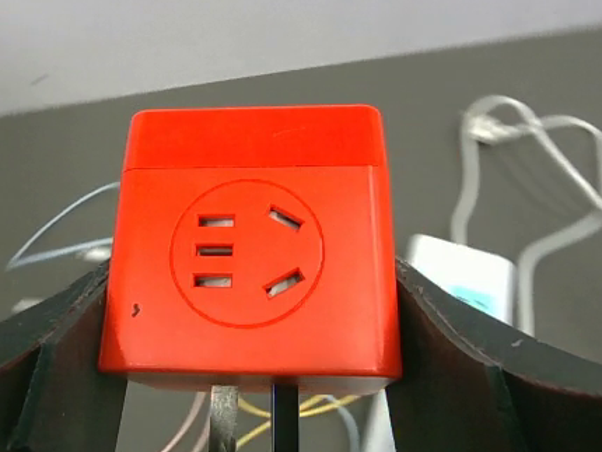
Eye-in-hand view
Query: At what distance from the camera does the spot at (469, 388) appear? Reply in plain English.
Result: Around 8.4 centimetres.
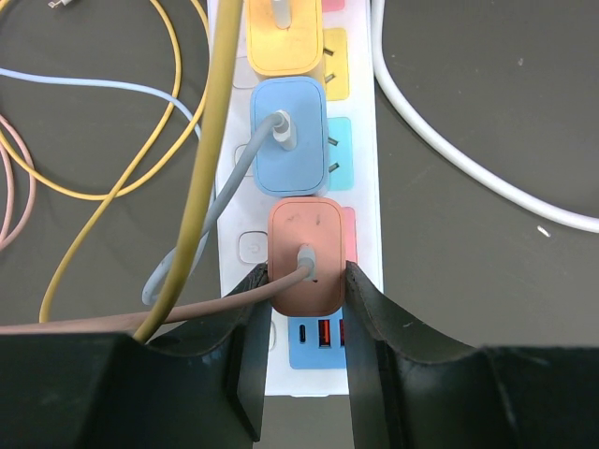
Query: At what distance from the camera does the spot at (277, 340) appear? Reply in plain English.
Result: Around 17.3 centimetres.
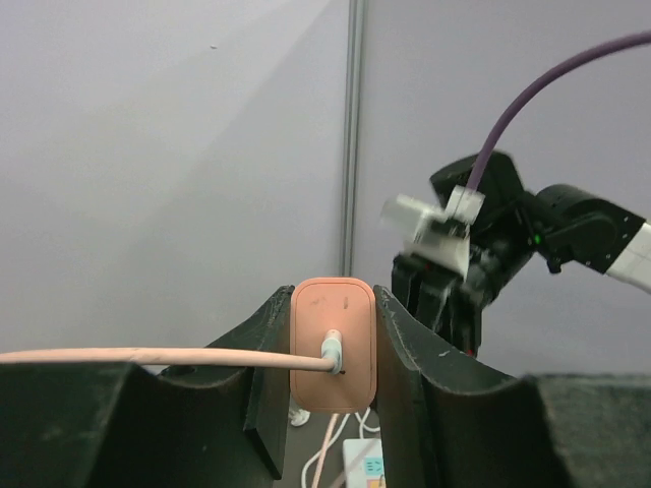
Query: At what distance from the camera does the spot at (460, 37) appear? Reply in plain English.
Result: Around 80.3 centimetres.
